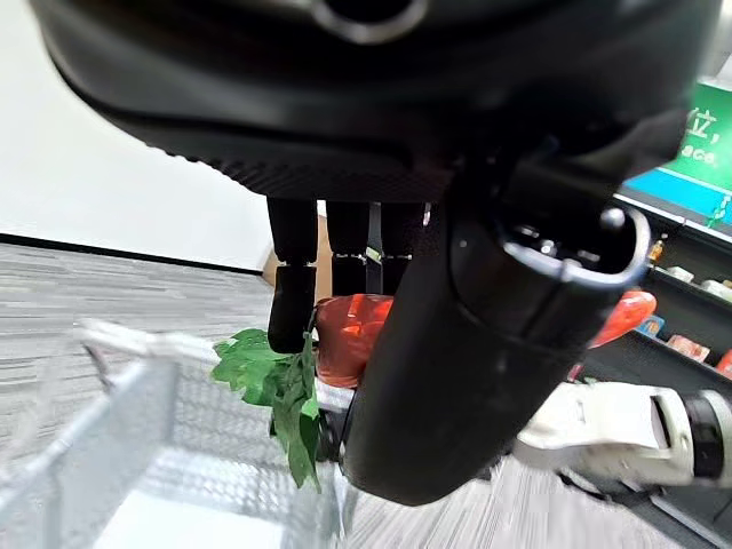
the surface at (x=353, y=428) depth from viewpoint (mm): 94
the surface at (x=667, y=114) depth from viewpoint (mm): 53
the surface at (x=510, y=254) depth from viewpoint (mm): 55
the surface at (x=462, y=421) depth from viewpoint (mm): 71
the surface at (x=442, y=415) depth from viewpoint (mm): 72
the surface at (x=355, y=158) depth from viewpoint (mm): 61
